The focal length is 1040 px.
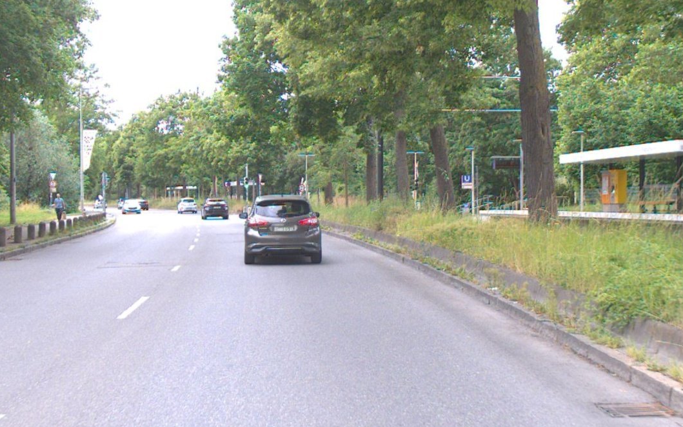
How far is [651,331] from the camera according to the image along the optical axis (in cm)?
986

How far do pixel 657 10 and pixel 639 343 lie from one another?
11.2ft

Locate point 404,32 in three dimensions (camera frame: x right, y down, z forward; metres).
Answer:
(1.07, -2.95, 17.78)

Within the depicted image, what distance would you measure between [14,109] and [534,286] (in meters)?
29.8

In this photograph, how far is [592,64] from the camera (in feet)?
228

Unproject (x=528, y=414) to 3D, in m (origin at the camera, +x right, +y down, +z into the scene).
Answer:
(1.35, 1.39, 7.62)

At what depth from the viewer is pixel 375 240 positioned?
30360mm

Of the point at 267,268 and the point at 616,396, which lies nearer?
the point at 616,396

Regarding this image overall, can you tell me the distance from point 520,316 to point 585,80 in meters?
52.5

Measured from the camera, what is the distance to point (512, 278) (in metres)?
15.9

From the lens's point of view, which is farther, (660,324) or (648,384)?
(660,324)

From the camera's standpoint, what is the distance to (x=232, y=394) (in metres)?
8.26

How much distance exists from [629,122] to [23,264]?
40.4 m

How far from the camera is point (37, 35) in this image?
102ft

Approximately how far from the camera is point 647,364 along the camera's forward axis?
351 inches

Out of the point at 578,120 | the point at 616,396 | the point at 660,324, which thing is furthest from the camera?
the point at 578,120

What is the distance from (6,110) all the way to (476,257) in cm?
3279

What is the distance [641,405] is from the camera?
8.08 m

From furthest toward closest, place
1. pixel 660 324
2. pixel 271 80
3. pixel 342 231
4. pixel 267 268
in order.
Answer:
pixel 271 80, pixel 342 231, pixel 267 268, pixel 660 324

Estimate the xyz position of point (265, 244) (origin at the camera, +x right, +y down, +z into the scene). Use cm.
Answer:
(-166, 65, 2263)

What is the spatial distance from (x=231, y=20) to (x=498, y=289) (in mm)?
50492

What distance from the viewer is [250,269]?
879 inches

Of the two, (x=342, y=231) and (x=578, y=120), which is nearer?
(x=342, y=231)
